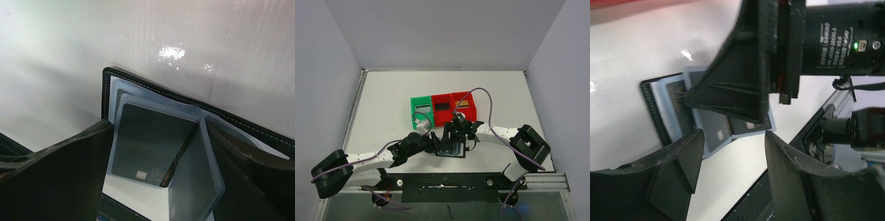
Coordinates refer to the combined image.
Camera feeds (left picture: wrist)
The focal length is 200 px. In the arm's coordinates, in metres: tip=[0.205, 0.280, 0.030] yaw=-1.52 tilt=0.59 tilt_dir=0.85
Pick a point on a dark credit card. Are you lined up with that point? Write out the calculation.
Dark credit card: pixel (148, 148)
Going straight down, the gripper lands at: (155, 124)
Offset right in the image ≈ -0.005 m
Offset up in the image ≈ -0.022 m
Image right, in the arm's axes = (cos(yaw), sin(yaw)) = (cos(-1.52), sin(-1.52)) = (0.051, -0.999)
Image up, in the arm's axes = (-sin(yaw), cos(yaw)) = (0.999, 0.051)
Move = offset right × image right + offset up × image up = -0.005 × (0.051, -0.999) + (-0.022) × (0.999, 0.051) = (-0.022, 0.004) m
Goal = tip + move = (0.205, 0.280) + (-0.022, 0.004) = (0.183, 0.284) m
Distance to move = √((-0.022)² + 0.004²) = 0.022 m
Lined up (within 0.02 m)? 0.022 ≥ 0.02, so no
